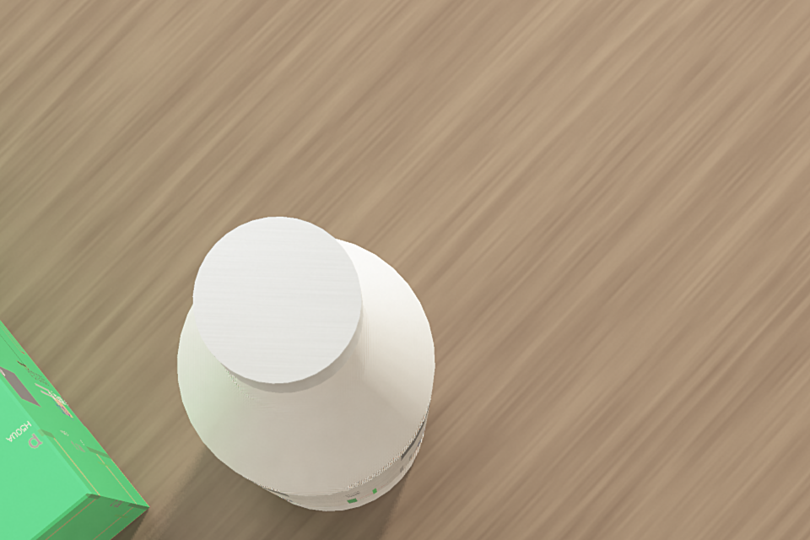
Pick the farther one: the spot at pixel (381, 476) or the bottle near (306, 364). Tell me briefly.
The spot at pixel (381, 476) is the farther one.
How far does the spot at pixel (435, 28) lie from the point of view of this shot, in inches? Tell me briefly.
The depth is 21.5 inches.
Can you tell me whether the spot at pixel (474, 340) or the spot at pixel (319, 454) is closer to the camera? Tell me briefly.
the spot at pixel (319, 454)
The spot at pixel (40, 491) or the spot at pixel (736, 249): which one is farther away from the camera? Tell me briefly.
It would be the spot at pixel (736, 249).
